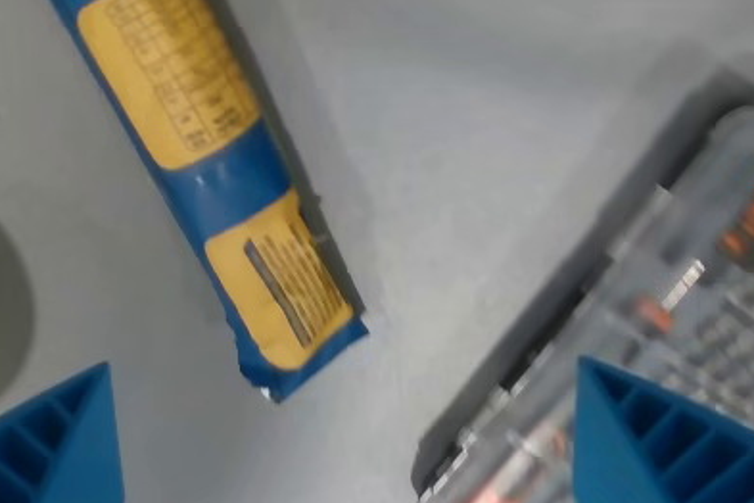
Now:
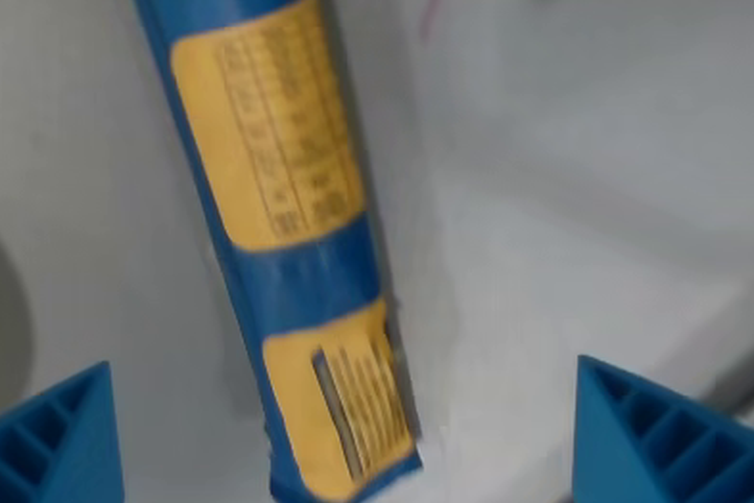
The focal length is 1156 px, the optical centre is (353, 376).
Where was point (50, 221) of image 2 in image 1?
[23, 185]
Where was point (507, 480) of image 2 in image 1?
[446, 333]
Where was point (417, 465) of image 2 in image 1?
[363, 332]
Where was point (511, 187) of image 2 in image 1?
[385, 79]
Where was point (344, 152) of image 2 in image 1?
[231, 73]
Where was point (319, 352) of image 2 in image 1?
[249, 242]
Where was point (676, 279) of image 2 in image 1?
[542, 130]
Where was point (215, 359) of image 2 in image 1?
[180, 276]
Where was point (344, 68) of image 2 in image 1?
[225, 9]
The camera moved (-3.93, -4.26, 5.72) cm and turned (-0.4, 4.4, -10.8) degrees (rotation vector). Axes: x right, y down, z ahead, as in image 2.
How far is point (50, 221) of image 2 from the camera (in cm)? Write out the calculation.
In image 1: (23, 185)
Lens distortion: small
Without the rotation = (23, 185) rotated by (0.4, -4.4, 10.8) degrees = (-31, 104)
Shift in y = 104 - 221 = -117 px
Pixels from centre = 104 - 376 = -272 px
Depth = (focal length * move down - pixels from centre * move ahead) / shift = (1156 * (-4.26) - (-272) * 5.72) / (-117) = (-4924.56 - (-1555.84)) / (-117) = -3368.72 / (-117) = 28.8 cm
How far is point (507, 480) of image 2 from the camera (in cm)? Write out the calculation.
In image 1: (446, 333)
Lens distortion: small
Without the rotation = (446, 333) rotated by (0.4, -4.4, 10.8) degrees = (365, 335)
Shift in y = 335 - 480 = -145 px
Pixels from centre = 335 - 376 = -41 px
Depth = (focal length * move down - pixels from centre * move ahead) / shift = (1156 * (-4.26) - (-41) * 5.72) / (-145) = (-4924.56 - (-234.52)) / (-145) = -4690.04 / (-145) = 32.3 cm
